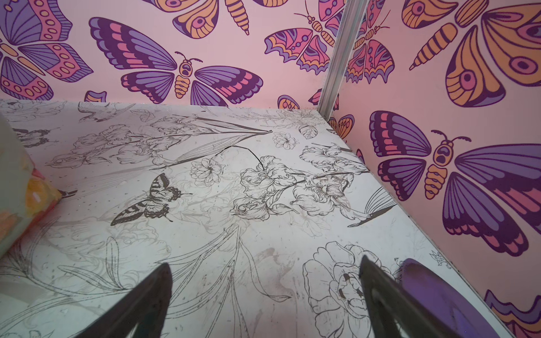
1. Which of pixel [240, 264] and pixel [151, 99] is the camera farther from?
pixel [151, 99]
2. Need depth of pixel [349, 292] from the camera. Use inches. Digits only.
7.8
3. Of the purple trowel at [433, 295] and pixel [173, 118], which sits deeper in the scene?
pixel [173, 118]
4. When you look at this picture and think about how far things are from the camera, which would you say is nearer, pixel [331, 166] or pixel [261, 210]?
pixel [261, 210]
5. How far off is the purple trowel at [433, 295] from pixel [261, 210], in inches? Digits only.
7.7
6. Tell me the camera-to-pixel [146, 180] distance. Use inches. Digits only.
11.0
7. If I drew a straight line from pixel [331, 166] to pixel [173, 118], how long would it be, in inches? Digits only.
13.7
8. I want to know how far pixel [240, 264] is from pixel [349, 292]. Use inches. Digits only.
4.6
